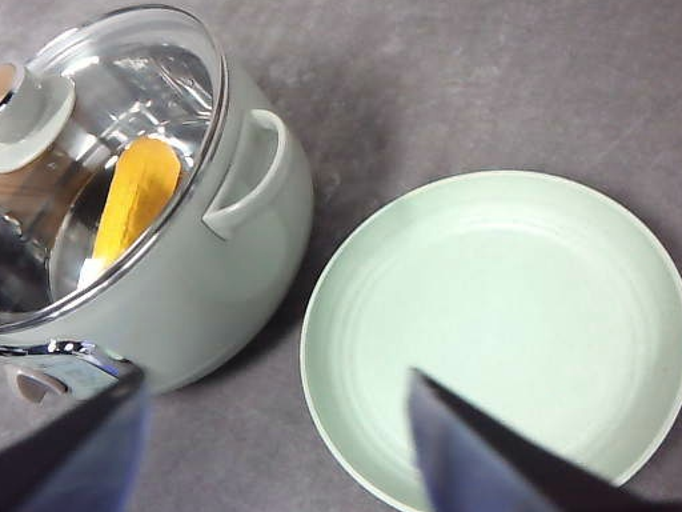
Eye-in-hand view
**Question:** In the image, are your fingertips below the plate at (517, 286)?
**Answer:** yes

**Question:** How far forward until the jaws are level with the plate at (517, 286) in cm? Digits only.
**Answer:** 20.1

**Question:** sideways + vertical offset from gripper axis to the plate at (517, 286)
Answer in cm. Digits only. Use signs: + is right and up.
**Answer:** [13.7, -6.2]

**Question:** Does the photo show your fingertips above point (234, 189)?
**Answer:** no

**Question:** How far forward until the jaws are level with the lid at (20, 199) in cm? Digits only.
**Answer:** 33.0

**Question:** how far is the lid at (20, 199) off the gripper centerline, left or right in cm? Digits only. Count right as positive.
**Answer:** -19.4

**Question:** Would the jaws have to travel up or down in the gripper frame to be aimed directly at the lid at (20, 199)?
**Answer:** down

